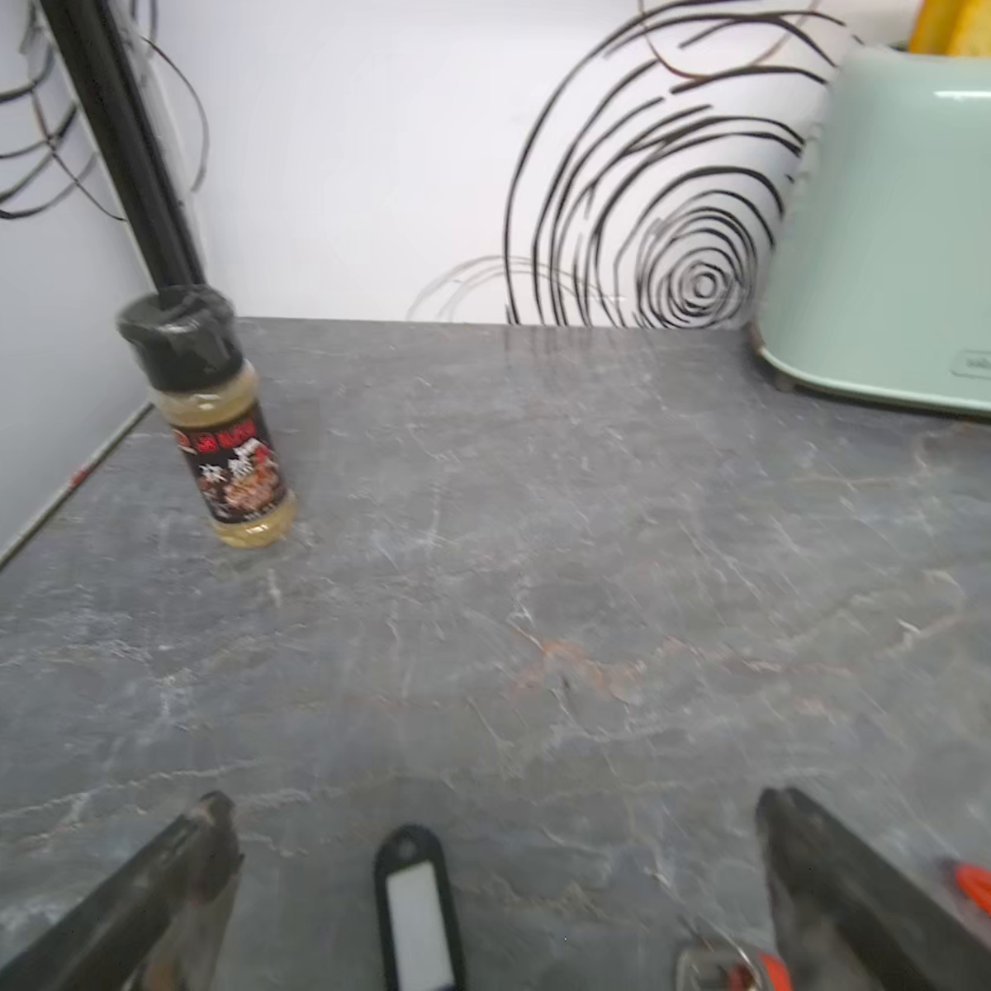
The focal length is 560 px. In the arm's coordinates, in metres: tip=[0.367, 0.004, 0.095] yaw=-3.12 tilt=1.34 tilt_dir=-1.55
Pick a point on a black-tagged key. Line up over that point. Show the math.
Black-tagged key: at (417, 909)
Where the gripper would land: (499, 963)
Offset right in the picture ≈ -0.024 m
Offset up in the picture ≈ 0.012 m
Picture right, in the arm's axes = (cos(yaw), sin(yaw)) = (cos(-3.12), sin(-3.12)) = (-1.000, -0.022)
Picture up, in the arm's axes = (-sin(yaw), cos(yaw)) = (0.022, -1.000)
Move = offset right * picture right + offset up * picture up = -0.024 * (-1.000, -0.022) + 0.012 * (0.022, -1.000) = (0.024, -0.011) m
New position = tip + move = (0.367, 0.004) + (0.024, -0.011) = (0.391, -0.007) m
Length of the move = sqrt(0.024^2 + (-0.011)^2) = 0.026 m
Lined up before moving (within 0.02 m)? 0.026 >= 0.02, so no
